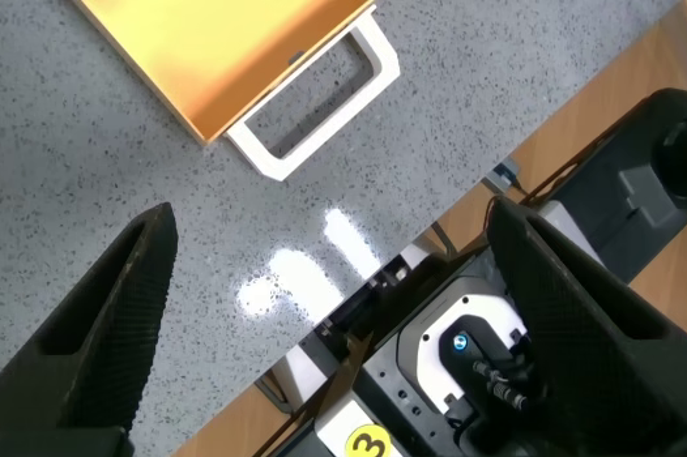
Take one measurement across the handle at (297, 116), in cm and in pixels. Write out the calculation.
Real size ~ 14.6 cm
Endpoints: (249, 160), (385, 38)
Size in pixels = sqrt((385 - 249)**2 + (160 - 38)**2) = 183 px
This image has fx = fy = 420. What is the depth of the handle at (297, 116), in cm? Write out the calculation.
Distance = focal length * real size / size in pixels = 420 * 14.6 / 183 = 33.5 cm
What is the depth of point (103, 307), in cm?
8.1
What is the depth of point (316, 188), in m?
0.368
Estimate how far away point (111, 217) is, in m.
0.329
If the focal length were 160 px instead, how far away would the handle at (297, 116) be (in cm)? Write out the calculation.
Distance = focal length * real size / size in pixels = 160 * 14.6 / 183 = 12.8 cm
